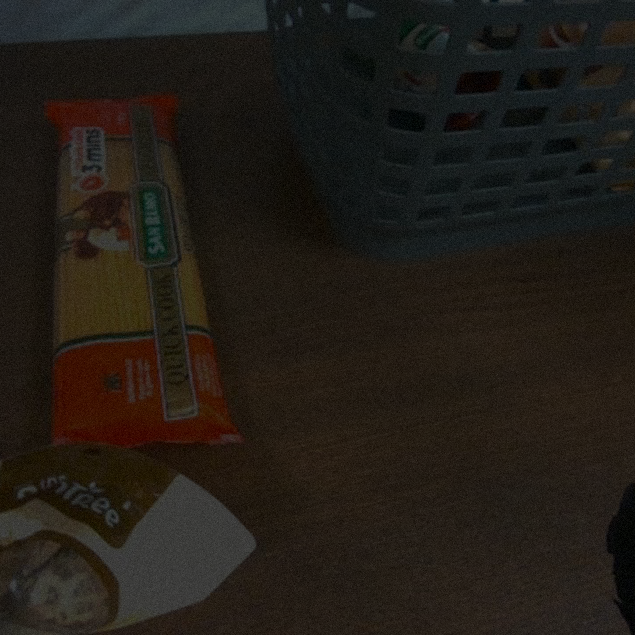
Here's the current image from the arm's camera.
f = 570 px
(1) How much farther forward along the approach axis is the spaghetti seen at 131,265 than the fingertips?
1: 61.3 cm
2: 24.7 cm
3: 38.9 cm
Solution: 2
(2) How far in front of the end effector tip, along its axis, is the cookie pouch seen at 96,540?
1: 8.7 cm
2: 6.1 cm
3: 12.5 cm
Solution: 1
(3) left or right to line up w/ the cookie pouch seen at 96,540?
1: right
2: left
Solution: 2
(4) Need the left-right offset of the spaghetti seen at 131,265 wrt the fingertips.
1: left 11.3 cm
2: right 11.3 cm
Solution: 1
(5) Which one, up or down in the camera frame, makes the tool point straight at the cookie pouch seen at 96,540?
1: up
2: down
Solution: 2
